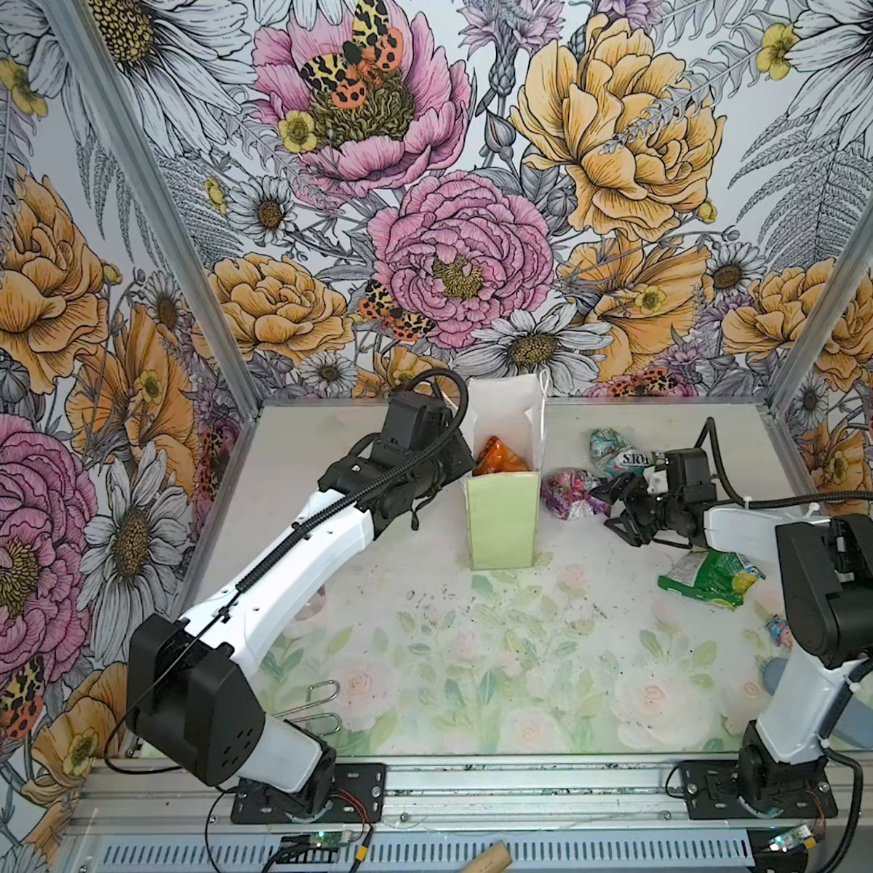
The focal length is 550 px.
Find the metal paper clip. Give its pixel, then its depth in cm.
(295, 712), 82.6 cm
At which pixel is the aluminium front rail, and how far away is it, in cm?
(598, 796), 76.9 cm
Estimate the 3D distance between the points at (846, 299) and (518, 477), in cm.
75.3
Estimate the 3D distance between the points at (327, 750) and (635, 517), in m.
0.553
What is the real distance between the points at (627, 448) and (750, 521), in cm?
42.2
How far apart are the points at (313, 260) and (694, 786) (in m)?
1.042
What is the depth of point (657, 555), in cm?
99.8
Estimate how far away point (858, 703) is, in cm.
81.4
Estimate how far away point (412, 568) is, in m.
0.978
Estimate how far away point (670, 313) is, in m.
1.103
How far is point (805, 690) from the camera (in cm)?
57.8
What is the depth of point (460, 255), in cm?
100.7
